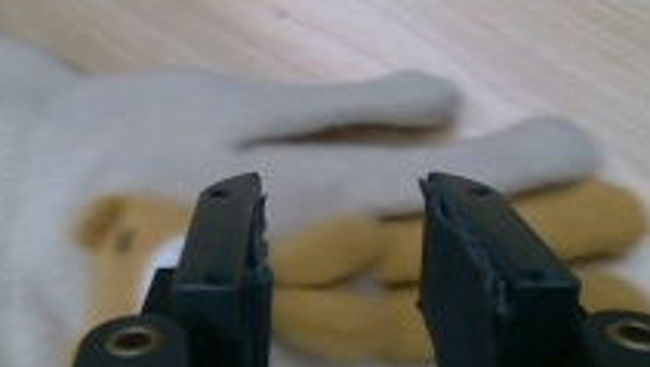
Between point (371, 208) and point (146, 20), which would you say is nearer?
point (371, 208)

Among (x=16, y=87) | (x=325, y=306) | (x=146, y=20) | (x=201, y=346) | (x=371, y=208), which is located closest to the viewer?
(x=201, y=346)

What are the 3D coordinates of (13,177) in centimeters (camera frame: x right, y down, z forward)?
(-8.2, -0.2, 17.2)

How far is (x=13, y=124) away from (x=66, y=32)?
0.187ft

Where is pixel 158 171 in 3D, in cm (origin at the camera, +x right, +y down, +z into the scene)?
(-4.4, -0.3, 17.3)

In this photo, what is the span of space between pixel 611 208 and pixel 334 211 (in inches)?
2.76

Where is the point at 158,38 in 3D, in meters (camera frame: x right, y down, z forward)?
(-0.055, -0.048, 0.218)

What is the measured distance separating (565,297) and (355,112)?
12.1cm

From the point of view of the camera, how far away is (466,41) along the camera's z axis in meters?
0.20

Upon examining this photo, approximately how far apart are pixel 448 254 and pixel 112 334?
0.04 metres

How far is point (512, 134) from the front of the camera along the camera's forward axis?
0.18 metres

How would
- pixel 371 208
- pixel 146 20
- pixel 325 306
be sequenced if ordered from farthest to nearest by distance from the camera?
pixel 146 20 → pixel 371 208 → pixel 325 306

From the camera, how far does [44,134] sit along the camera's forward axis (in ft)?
0.58

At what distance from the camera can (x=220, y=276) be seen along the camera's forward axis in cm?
7.5

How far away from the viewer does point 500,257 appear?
77 mm

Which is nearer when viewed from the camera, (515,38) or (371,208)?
(371,208)

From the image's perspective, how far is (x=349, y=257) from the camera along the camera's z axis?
0.529ft

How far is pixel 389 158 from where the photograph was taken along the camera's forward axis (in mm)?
181

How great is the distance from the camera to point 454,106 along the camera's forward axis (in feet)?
0.64

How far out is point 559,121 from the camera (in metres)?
0.19

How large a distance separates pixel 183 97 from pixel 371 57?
5.9cm

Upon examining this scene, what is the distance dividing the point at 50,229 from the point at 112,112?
37 millimetres

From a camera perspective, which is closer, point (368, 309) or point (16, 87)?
point (368, 309)
